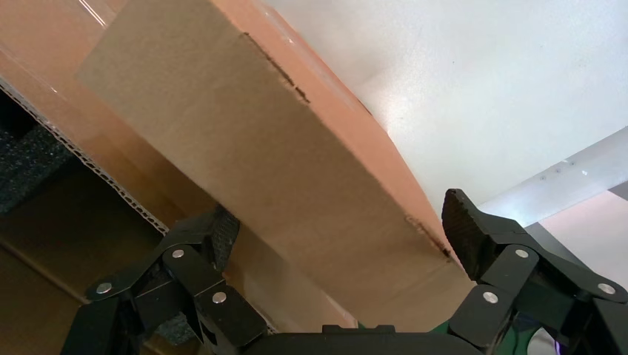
Q: If I drew a straight line from the point at 152,267 to the point at 612,330, how long would it be (centimeters)? Digits only.
A: 12.6
Q: I'd like the distance from the camera to the point at 100,339. In centimeters, please. Digits only.
A: 7.5
Q: How far away does the point at 531,300 sit from the point where this was shot (centimeters)? Digits only.
A: 10.1
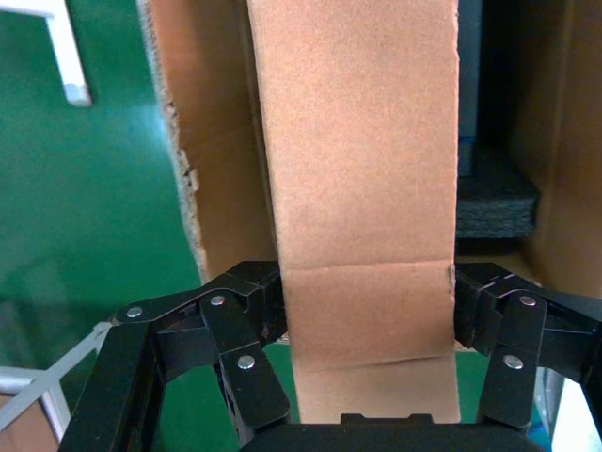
Q: If I drew a straight line from the large box near 591,141 to the small box near 365,169, how long would it be (centimeters)? Digits only.
A: 27.0
Q: I'd like the distance from the camera to the large box near 591,141. In centimeters, please. Digits only.
A: 29.3
Q: How far away does the small box near 365,169 sit from the point where this was shot (centimeters)? Digits only.
A: 11.9
